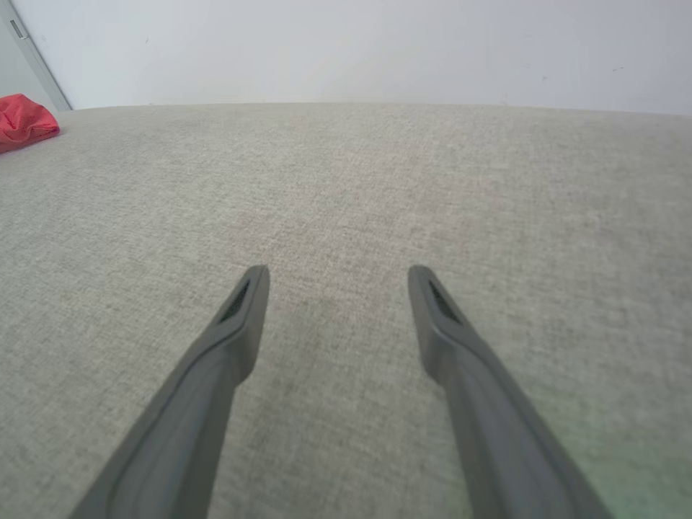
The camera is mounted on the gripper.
Query: How much distance lies between the spot at pixel x=607, y=63 and the pale wall @ x=379, y=43, point to point?
Result: About 25.7 cm.
Query: depth check: the pale wall @ x=379, y=43 vs the spot at pixel x=607, y=63, which is farther
Result: The pale wall @ x=379, y=43.
Query: Checking: how far is the spot at pixel x=360, y=37 from the spot at pixel x=494, y=468?
Result: About 50.4 cm.
Query: The spot at pixel x=360, y=37 is it farther from camera than the spot at pixel x=362, y=176? (Y/N)
Result: Y.
Query: Tell me how far into the scene the spot at pixel x=494, y=468 sits, measured from the camera.
Result: About 5.7 cm.
Query: Of the spot at pixel x=270, y=94 and the spot at pixel x=472, y=164, which lies nearer to the camera?
Result: The spot at pixel x=472, y=164.
